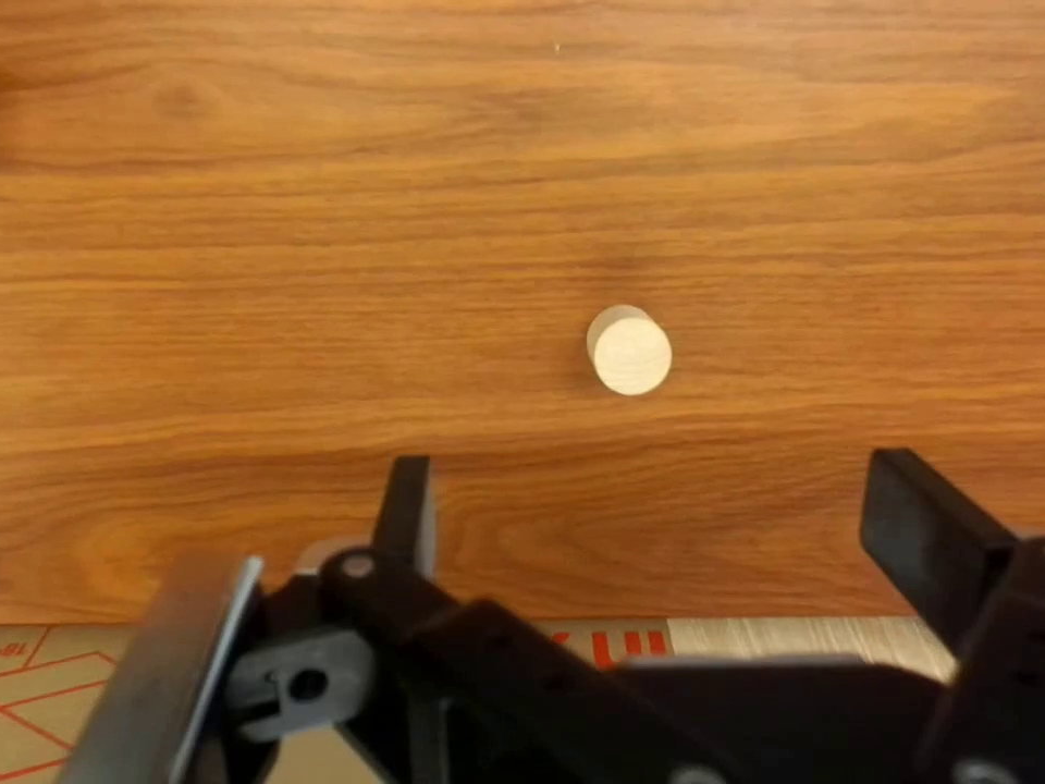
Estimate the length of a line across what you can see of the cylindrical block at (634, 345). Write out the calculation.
Real size ~ 3.0 cm
Endpoints: (593, 367), (664, 331)
Size in pixels = sqrt((664 - 593)**2 + (367 - 331)**2) = 80 px
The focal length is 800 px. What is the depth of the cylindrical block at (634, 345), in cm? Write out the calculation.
Distance = focal length * real size / size in pixels = 800 * 3.0 / 80 = 30.0 cm
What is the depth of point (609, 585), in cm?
37.0
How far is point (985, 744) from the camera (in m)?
0.07
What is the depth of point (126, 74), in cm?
31.1
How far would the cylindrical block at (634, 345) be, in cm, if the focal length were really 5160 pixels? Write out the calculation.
Distance = focal length * real size / size in pixels = 5160 * 3.0 / 80 = 193.5 cm
